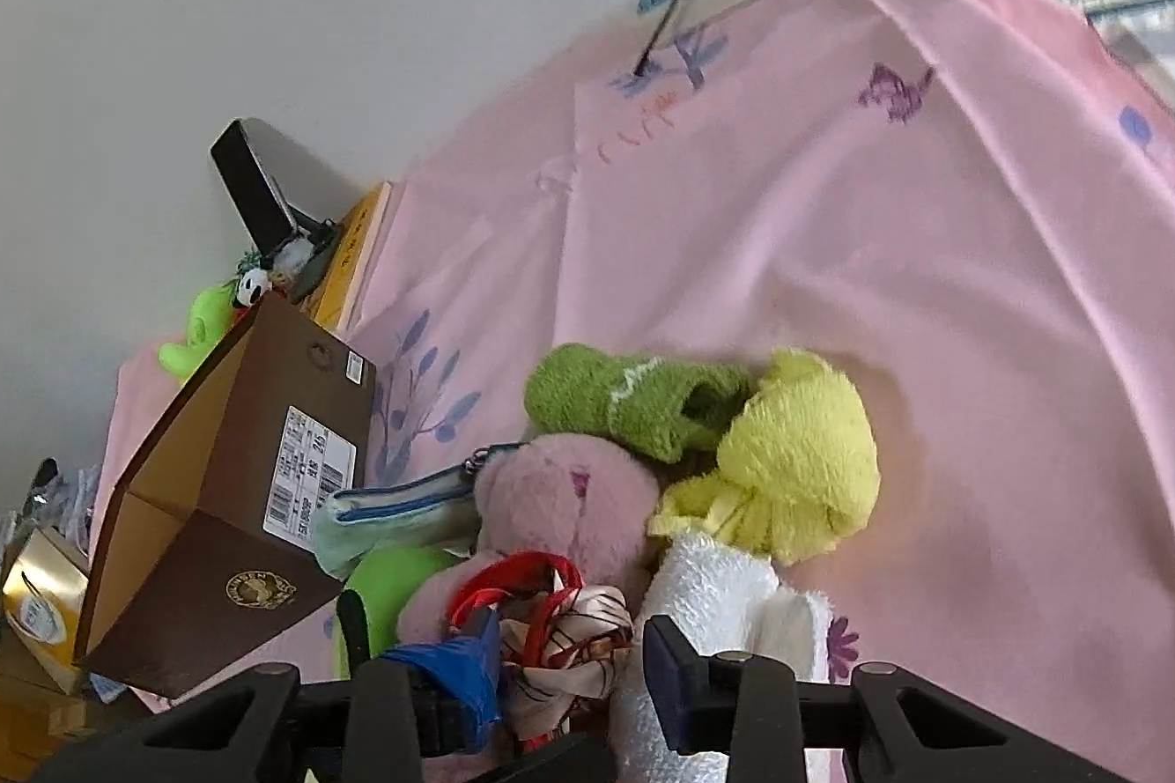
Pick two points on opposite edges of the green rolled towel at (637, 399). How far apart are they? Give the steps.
Real size ≈ 3.8 cm
Opposite edges: (632, 451), (643, 354)
Size in the image = √((643 − 632)² + (451 − 354)²) = 98 px
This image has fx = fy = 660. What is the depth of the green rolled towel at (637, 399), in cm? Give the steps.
Depth = focal length × real size ÷ size in the image = 660 × 3.8 ÷ 98 = 25.6 cm
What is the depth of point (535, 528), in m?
0.22
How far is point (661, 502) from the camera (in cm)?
22.8
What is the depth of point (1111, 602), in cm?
13.3
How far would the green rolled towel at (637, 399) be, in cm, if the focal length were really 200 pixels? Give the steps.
Depth = focal length × real size ÷ size in the image = 200 × 3.8 ÷ 98 = 7.8 cm
